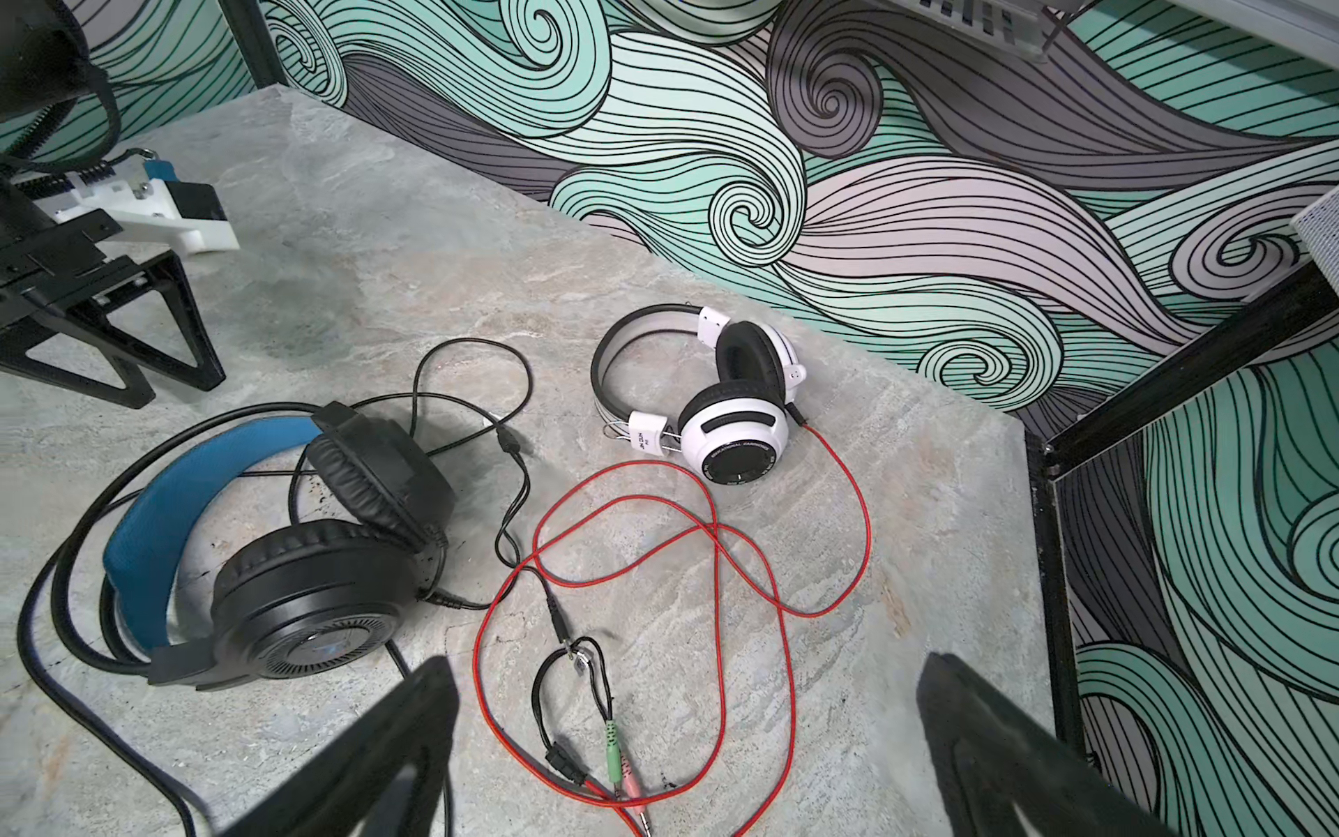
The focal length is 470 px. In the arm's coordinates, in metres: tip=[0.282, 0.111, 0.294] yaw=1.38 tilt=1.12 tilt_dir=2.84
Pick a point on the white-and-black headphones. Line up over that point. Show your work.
White-and-black headphones: pixel (732, 431)
Spot straight below the gripper: (590, 757)
Offset right in the picture ≈ 0.088 m
Offset up in the picture ≈ 0.205 m
Picture right, in the arm's axes = (cos(yaw), sin(yaw)) = (cos(1.38), sin(1.38)) = (0.190, 0.982)
Picture up, in the arm's axes = (-sin(yaw), cos(yaw)) = (-0.982, 0.190)
Move = offset right × picture right + offset up × picture up = 0.088 × (0.190, 0.982) + 0.205 × (-0.982, 0.190) = (-0.185, 0.125) m
Goal = tip + move = (0.282, 0.111) + (-0.185, 0.125) = (0.097, 0.236) m
Distance to move = √((-0.185)² + 0.125²) = 0.223 m
Already lined up (within 0.02 m)? 0.223 ≥ 0.02, so no
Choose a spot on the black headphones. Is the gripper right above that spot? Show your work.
Black headphones: pixel (318, 588)
Spot straight below the gripper: (590, 757)
Offset right in the picture ≈ -0.157 m
Offset up in the picture ≈ 0.063 m
Picture right, in the arm's axes = (cos(yaw), sin(yaw)) = (cos(1.38), sin(1.38)) = (0.190, 0.982)
Picture up, in the arm's axes = (-sin(yaw), cos(yaw)) = (-0.982, 0.190)
Move = offset right × picture right + offset up × picture up = -0.157 × (0.190, 0.982) + 0.063 × (-0.982, 0.190) = (-0.092, -0.142) m
Goal = tip + move = (0.282, 0.111) + (-0.092, -0.142) = (0.190, -0.031) m
Distance to move = √((-0.092)² + (-0.142)²) = 0.169 m
Lined up (within 0.02 m)? 0.169 ≥ 0.02, so no
